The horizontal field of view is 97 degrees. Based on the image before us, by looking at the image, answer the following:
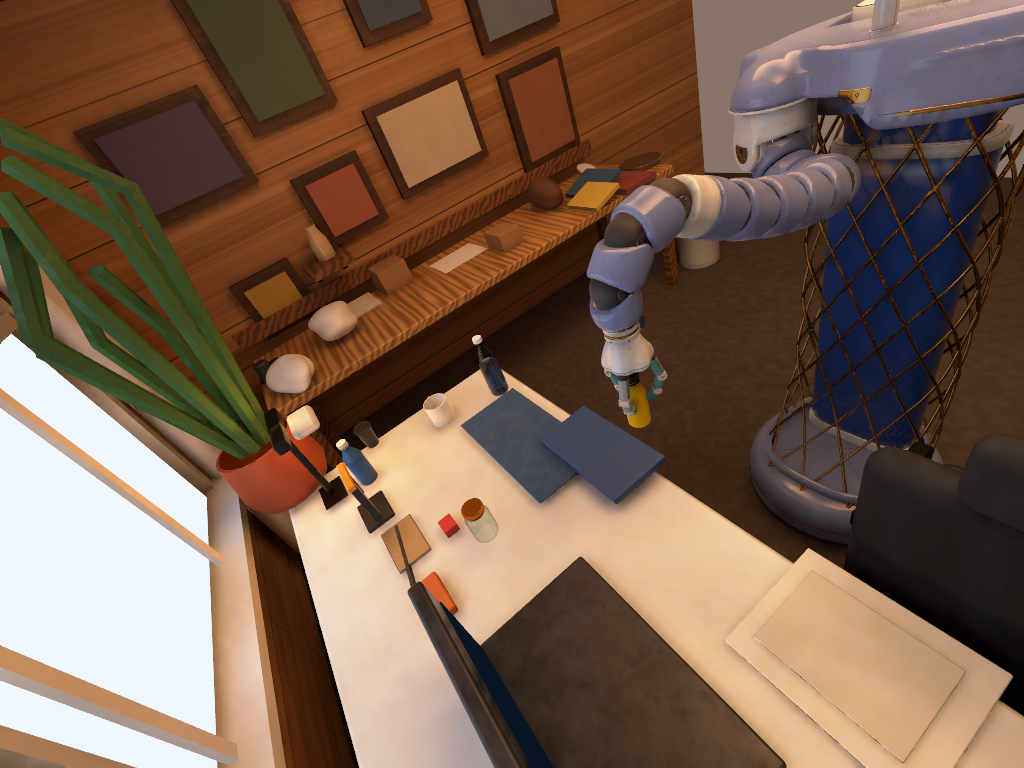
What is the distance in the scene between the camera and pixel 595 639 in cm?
89.4

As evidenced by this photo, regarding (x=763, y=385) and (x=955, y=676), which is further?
(x=763, y=385)

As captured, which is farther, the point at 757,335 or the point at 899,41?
the point at 757,335

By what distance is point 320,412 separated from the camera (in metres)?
2.987

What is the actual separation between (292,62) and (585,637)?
2723 mm

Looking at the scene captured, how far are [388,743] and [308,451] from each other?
2.990 ft

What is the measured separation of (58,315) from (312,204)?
4.455ft

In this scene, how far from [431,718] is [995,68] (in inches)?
60.38

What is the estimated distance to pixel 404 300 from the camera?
2.484m

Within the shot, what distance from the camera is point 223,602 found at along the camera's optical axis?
133.4cm

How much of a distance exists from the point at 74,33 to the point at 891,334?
3.185 meters

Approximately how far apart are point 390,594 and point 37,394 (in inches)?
43.88

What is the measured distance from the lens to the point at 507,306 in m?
3.468

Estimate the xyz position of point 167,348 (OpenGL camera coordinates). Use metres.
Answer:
(-1.824, 0.188, -2.410)

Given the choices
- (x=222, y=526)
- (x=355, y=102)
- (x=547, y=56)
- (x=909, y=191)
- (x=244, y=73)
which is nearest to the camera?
(x=909, y=191)

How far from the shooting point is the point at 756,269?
2.986 metres

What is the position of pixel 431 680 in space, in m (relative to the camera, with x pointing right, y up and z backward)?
(-0.170, -0.627, -0.962)

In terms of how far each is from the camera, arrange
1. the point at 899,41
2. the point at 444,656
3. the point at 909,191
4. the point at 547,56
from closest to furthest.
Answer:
the point at 444,656 → the point at 899,41 → the point at 909,191 → the point at 547,56

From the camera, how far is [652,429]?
2.246m

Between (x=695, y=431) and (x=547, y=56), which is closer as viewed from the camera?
(x=695, y=431)

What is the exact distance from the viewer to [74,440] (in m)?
1.261

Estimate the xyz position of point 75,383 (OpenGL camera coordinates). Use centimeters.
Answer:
(-139.9, 0.2, -145.8)

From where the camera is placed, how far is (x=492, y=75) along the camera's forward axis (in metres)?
2.783
